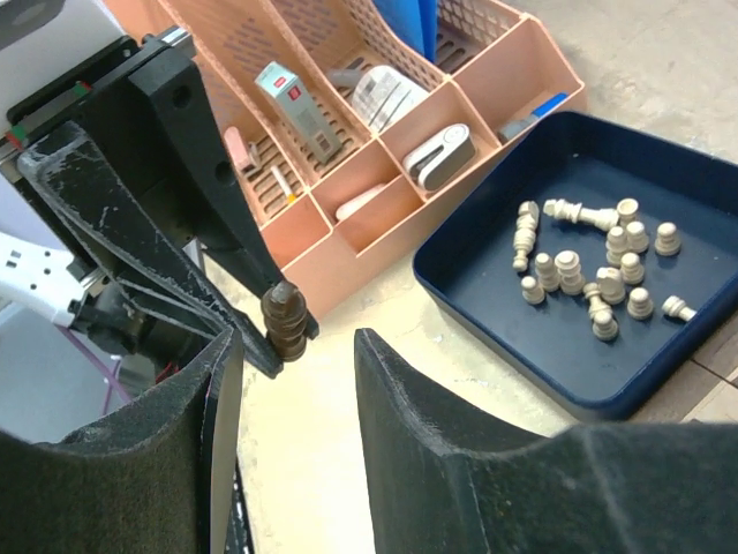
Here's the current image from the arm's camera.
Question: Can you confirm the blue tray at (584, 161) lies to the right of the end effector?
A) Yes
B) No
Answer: A)

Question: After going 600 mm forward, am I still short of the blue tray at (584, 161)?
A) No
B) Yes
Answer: A)

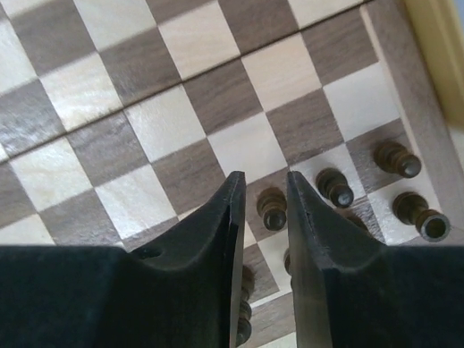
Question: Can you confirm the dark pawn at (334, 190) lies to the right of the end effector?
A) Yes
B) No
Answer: A)

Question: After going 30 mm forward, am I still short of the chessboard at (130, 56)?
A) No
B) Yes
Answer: B)

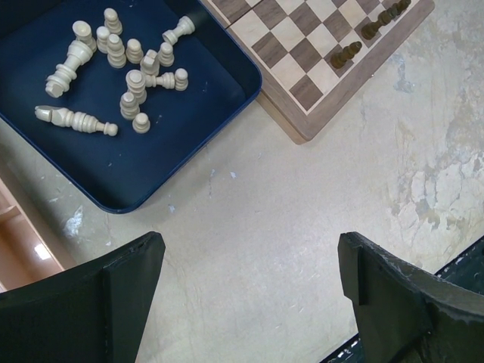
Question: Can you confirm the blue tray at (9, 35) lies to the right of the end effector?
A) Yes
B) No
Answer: B)

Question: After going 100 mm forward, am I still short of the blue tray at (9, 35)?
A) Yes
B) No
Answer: A)

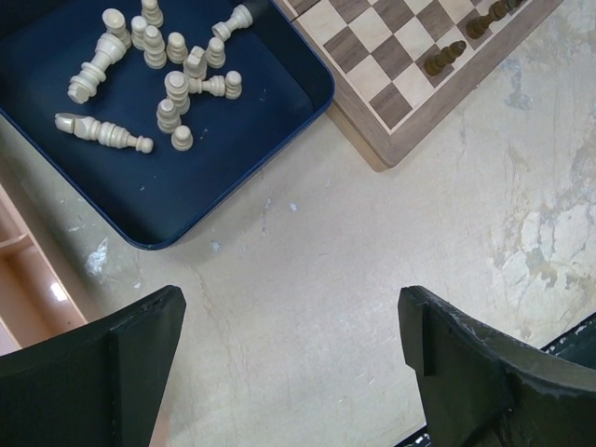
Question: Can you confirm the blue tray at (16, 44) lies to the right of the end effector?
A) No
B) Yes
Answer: A)

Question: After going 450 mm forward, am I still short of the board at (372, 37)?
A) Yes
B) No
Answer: B)

